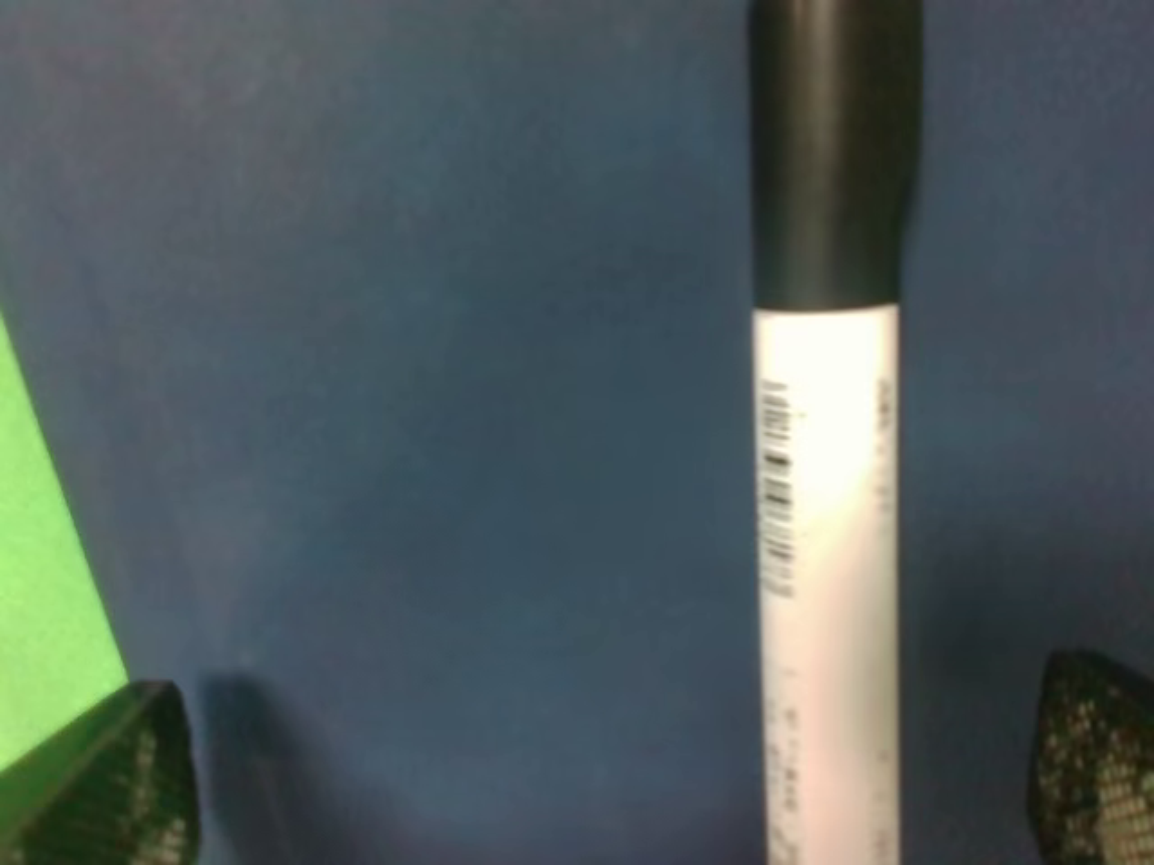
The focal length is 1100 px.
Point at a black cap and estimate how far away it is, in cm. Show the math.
Position in the image: (835, 89)
Edge pixels: (752, 155), (916, 155)
Apparent size = 916 - 752 = 164 px
True size ~ 1.8 cm
Distance = focal length * true size / apparent size = 1100 * 1.8 / 164 = 12.1 cm
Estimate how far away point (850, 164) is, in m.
0.117
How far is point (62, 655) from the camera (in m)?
0.153
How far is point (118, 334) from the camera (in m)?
0.131
